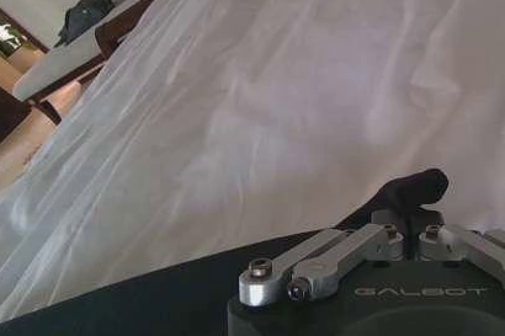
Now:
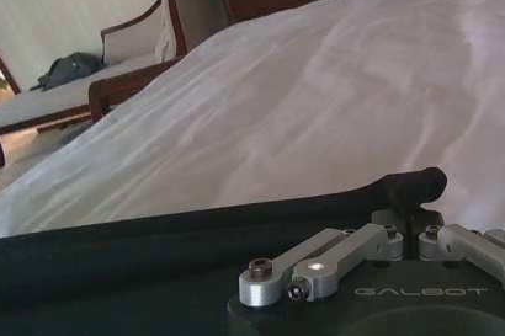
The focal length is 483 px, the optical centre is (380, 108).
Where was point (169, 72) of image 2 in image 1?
[157, 1]
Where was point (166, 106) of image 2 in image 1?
[154, 43]
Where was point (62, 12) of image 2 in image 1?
out of view
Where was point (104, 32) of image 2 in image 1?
out of view
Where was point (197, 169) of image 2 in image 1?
[182, 112]
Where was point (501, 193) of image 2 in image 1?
[499, 80]
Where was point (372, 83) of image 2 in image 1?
out of view
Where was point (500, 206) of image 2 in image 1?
[499, 96]
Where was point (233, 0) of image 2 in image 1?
out of view
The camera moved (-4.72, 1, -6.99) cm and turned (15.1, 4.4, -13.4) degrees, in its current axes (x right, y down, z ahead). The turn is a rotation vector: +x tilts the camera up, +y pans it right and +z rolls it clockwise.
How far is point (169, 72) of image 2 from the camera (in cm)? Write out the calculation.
Same point in image 1: (157, 1)
Lens distortion: small
Without the rotation = (157, 1) rotated by (-15.1, -4.4, 13.4) degrees = (136, 75)
Parallax in x = 136 - 169 = -33 px
Pixels from centre = 136 - 380 = -244 px
Depth = (focal length * move right - pixels from centre * move ahead) / parallax = (483 * (-4.72) - (-244) * (-6.99)) / (-33) = (-2279.76 - 1705.56) / (-33) = -3985.32 / (-33) = 120.8 cm
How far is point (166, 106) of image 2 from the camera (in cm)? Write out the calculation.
Same point in image 1: (154, 43)
Lens distortion: small
Without the rotation = (154, 43) rotated by (-15.1, -4.4, 13.4) degrees = (118, 113)
Parallax in x = 118 - 166 = -48 px
Pixels from centre = 118 - 380 = -262 px
Depth = (focal length * move right - pixels from centre * move ahead) / parallax = (483 * (-4.72) - (-262) * (-6.99)) / (-48) = (-2279.76 - 1831.38) / (-48) = -4111.14 / (-48) = 85.6 cm
